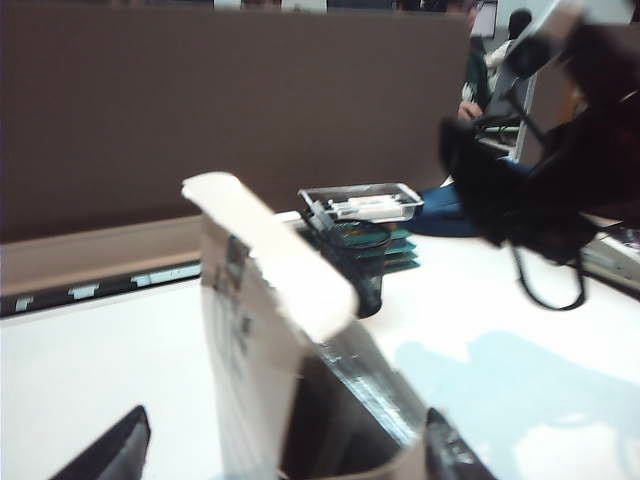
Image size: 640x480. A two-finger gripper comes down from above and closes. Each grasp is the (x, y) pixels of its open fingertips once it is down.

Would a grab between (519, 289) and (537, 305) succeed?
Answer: No

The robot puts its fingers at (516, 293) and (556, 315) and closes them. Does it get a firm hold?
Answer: No

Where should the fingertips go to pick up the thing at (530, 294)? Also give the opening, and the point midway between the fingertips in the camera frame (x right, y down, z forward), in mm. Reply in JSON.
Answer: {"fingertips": [[510, 298], [545, 298]], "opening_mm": 46, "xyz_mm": [262, 75, 599]}

